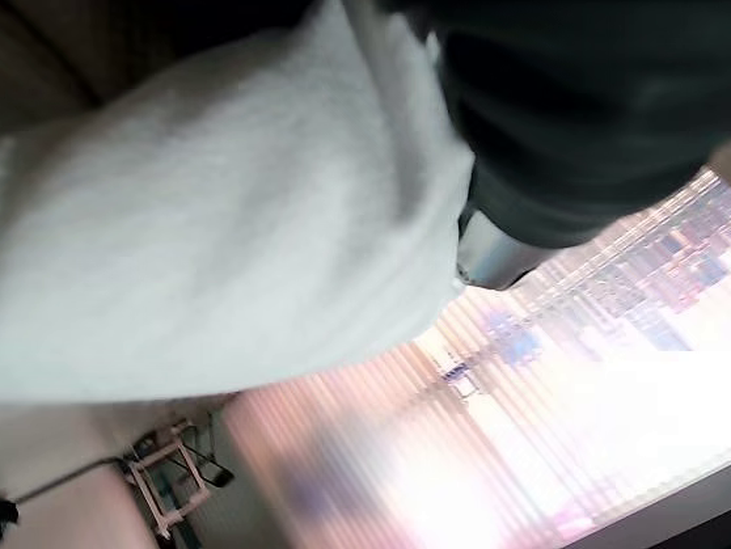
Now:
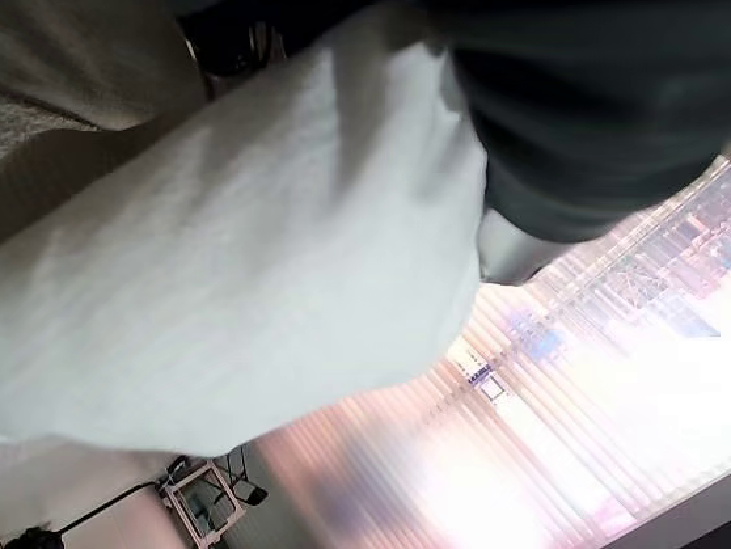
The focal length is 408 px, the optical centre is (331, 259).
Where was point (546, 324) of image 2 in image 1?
[524, 326]
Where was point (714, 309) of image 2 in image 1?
[689, 324]
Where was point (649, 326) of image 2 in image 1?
[624, 336]
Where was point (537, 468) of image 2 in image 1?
[503, 467]
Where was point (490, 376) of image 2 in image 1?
[465, 374]
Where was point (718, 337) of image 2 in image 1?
[691, 352]
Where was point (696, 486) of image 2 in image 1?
[656, 495]
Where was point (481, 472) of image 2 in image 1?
[448, 468]
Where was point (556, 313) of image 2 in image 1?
[535, 317]
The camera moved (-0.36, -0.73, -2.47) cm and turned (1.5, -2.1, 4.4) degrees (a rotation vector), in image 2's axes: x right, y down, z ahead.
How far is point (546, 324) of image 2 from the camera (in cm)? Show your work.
Match in image 1: (524, 326)
Lens distortion: small
Corrected for the turn = (524, 326) rotated by (-1.5, 2.1, -4.4) degrees = (549, 322)
Parallax in x = 549 - 546 = 3 px, too small to triangulate
Depth: about 138.4 cm
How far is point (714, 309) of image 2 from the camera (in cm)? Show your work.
Match in image 1: (689, 324)
Lens distortion: small
Corrected for the turn = (689, 324) rotated by (-1.5, 2.1, -4.4) degrees = (722, 308)
Parallax in x = 722 - 714 = 8 px, too small to triangulate
Depth: about 112.4 cm
